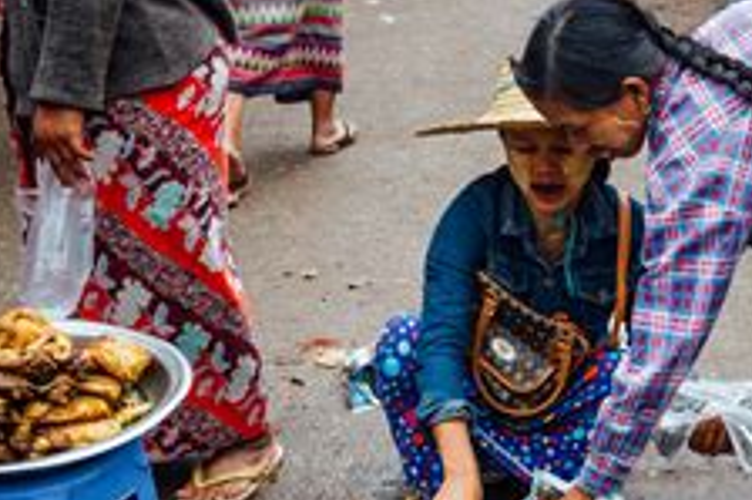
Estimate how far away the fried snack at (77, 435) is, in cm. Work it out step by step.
Opposite edges: (31, 444), (124, 426)
Real span ≈ 15.2 cm
Span in pixels = sqrt((124 - 31)^2 + (444 - 426)^2) = 95 px
Focal length ≈ 1460 px
Depth = focal length * real span / span in pixels = 1460 * 15.2 / 95 = 233.6 cm
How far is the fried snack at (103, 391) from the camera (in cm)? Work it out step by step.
Opposite edges: (78, 380), (122, 397)
Real span ≈ 7.8 cm
Span in pixels = sqrt((122 - 78)^2 + (397 - 380)^2) = 47 px
Depth = focal length * real span / span in pixels = 1460 * 7.8 / 47 = 242.3 cm
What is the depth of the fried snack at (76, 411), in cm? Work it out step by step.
Opposite edges: (39, 419), (113, 411)
Real span ≈ 12.1 cm
Span in pixels = sqrt((113 - 39)^2 + (419 - 411)^2) = 74 px
Depth = focal length * real span / span in pixels = 1460 * 12.1 / 74 = 238.7 cm
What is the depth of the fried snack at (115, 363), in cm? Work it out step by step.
Opposite edges: (83, 347), (148, 369)
Real span ≈ 11.7 cm
Span in pixels = sqrt((148 - 83)^2 + (369 - 347)^2) = 69 px
Depth = focal length * real span / span in pixels = 1460 * 11.7 / 69 = 247.6 cm
